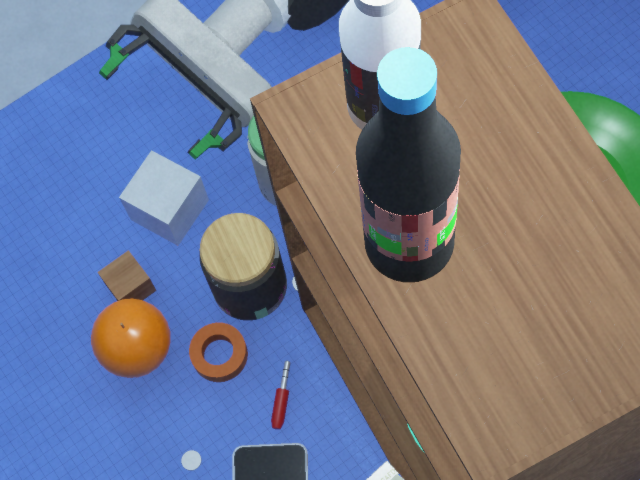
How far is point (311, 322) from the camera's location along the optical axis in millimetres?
1352

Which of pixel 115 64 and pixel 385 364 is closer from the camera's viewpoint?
pixel 385 364

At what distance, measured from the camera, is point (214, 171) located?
1.428 meters

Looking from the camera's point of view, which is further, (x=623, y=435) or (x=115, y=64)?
(x=115, y=64)

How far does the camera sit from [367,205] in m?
0.791

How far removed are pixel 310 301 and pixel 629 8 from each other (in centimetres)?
48.8

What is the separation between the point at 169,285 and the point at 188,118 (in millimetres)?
193

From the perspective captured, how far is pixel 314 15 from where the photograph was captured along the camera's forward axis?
1.422m

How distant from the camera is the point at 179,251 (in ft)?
4.582

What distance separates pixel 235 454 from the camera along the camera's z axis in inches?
51.38

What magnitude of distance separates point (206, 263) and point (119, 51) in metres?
0.237

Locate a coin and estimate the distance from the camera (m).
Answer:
[191,460], 1.312 m

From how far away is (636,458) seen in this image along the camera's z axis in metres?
1.073

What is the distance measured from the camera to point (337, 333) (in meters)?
1.187

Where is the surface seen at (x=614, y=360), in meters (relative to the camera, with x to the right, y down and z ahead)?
(0.188, 0.077, 0.850)

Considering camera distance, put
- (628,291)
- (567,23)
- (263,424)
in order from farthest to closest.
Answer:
(567,23)
(263,424)
(628,291)

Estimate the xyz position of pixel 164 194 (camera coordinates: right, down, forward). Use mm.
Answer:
(-158, -46, 1355)

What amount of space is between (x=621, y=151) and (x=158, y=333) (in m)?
0.516
